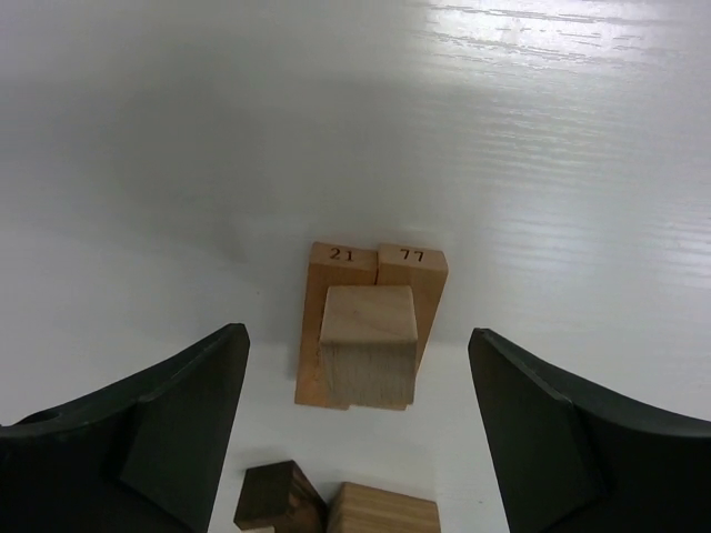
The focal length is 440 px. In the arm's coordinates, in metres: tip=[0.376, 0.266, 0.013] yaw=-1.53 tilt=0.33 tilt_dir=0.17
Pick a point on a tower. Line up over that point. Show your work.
Tower: pixel (369, 372)
Where the gripper would land: (355, 335)
Error right in the image ~ 0.005 m
Error up in the image ~ -0.003 m
Image right, in the arm's axes = (cos(yaw), sin(yaw)) = (cos(-1.53), sin(-1.53)) = (0.041, -0.999)
Image up, in the arm's axes = (-sin(yaw), cos(yaw)) = (0.999, 0.041)
Move = error right * image right + error up * image up = 0.005 * (0.041, -0.999) + (-0.003) * (0.999, 0.041) = (-0.003, -0.005) m
New position = tip + move = (0.376, 0.266) + (-0.003, -0.005) = (0.373, 0.261) m
Distance to move = sqrt((-0.003)**2 + (-0.005)**2) = 0.006 m
Lined up to begin with (within 0.02 m)? 0.006 < 0.02, so yes
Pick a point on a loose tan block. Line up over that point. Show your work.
Loose tan block: pixel (383, 513)
Where the gripper would land: (355, 335)
Error right in the image ~ 0.012 m
Error up in the image ~ -0.140 m
Image right, in the arm's axes = (cos(yaw), sin(yaw)) = (cos(-1.53), sin(-1.53)) = (0.041, -0.999)
Image up, in the arm's axes = (-sin(yaw), cos(yaw)) = (0.999, 0.041)
Move = error right * image right + error up * image up = 0.012 * (0.041, -0.999) + (-0.140) * (0.999, 0.041) = (-0.139, -0.018) m
New position = tip + move = (0.376, 0.266) + (-0.139, -0.018) = (0.237, 0.248) m
Distance to move = sqrt((-0.139)**2 + (-0.018)**2) = 0.140 m
Lined up to begin with (within 0.02 m)? 0.140 >= 0.02, so no
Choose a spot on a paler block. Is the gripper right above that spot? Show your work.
Paler block: pixel (368, 317)
Where the gripper would land: (355, 335)
Error right in the image ~ 0.004 m
Error up in the image ~ 0.011 m
Image right, in the arm's axes = (cos(yaw), sin(yaw)) = (cos(-1.53), sin(-1.53)) = (0.041, -0.999)
Image up, in the arm's axes = (-sin(yaw), cos(yaw)) = (0.999, 0.041)
Move = error right * image right + error up * image up = 0.004 * (0.041, -0.999) + 0.011 * (0.999, 0.041) = (0.011, -0.004) m
New position = tip + move = (0.376, 0.266) + (0.011, -0.004) = (0.387, 0.262) m
Distance to move = sqrt(0.011**2 + (-0.004)**2) = 0.012 m
Lined up (within 0.02 m)? 0.012 < 0.02, so yes
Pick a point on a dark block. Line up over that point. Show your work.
Dark block: pixel (278, 496)
Where the gripper would land: (355, 335)
Error right in the image ~ -0.041 m
Error up in the image ~ -0.115 m
Image right, in the arm's axes = (cos(yaw), sin(yaw)) = (cos(-1.53), sin(-1.53)) = (0.041, -0.999)
Image up, in the arm's axes = (-sin(yaw), cos(yaw)) = (0.999, 0.041)
Move = error right * image right + error up * image up = -0.041 * (0.041, -0.999) + (-0.115) * (0.999, 0.041) = (-0.117, 0.036) m
New position = tip + move = (0.376, 0.266) + (-0.117, 0.036) = (0.259, 0.302) m
Distance to move = sqrt((-0.117)**2 + 0.036**2) = 0.122 m
Lined up to begin with (within 0.02 m)? 0.122 >= 0.02, so no
